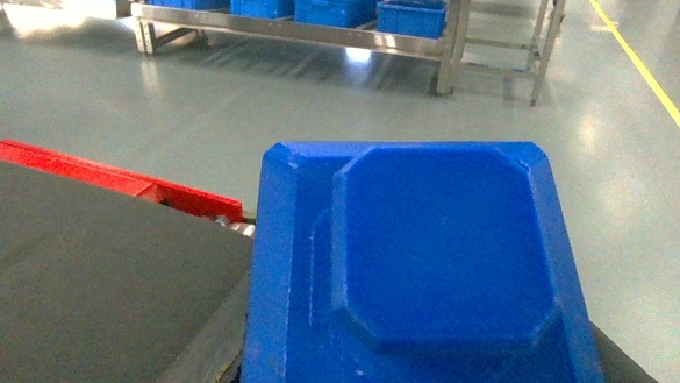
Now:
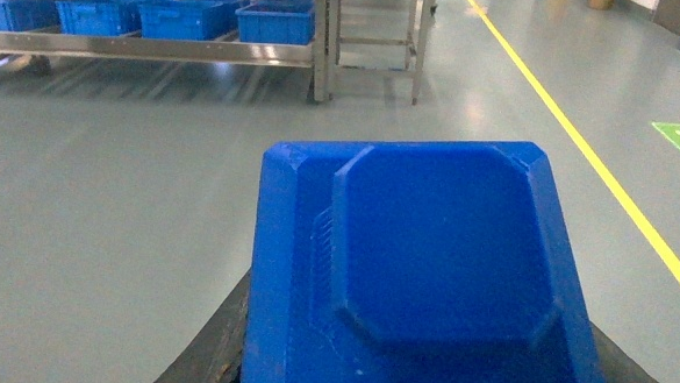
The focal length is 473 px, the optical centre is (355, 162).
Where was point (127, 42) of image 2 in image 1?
[281, 25]
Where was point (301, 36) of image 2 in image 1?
[433, 31]
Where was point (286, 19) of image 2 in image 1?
[422, 14]
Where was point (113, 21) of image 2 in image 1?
[272, 6]
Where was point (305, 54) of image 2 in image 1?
[435, 47]
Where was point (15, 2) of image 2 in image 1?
out of view
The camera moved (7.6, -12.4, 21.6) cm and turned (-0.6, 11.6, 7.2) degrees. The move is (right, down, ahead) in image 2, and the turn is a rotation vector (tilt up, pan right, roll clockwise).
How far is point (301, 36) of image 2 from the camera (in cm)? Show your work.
Match in image 1: (433, 31)
Lens distortion: small
With the camera's turn undone = (433, 31) rotated by (0.6, -11.6, -7.2) degrees = (320, 24)
Shift in x = 320 − 301 = 19 px
Pixels from centre = 320 − 355 = -35 px
Depth = (focal length × move right − pixels from centre × move ahead) / shift = (473 × 7.6 − (-35) × 21.6) / 19 = (3594.8 − (-756)) / 19 = 4350.8 / 19 = 229.0 cm
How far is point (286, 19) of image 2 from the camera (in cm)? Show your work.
Match in image 1: (422, 14)
Lens distortion: small
With the camera's turn undone = (422, 14) rotated by (0.6, -11.6, -7.2) degrees = (307, 8)
Shift in x = 307 − 286 = 21 px
Pixels from centre = 307 − 355 = -48 px
Depth = (focal length × move right − pixels from centre × move ahead) / shift = (473 × 7.6 − (-48) × 21.6) / 21 = (3594.8 − (-1036.8)) / 21 = 4631.6 / 21 = 220.6 cm
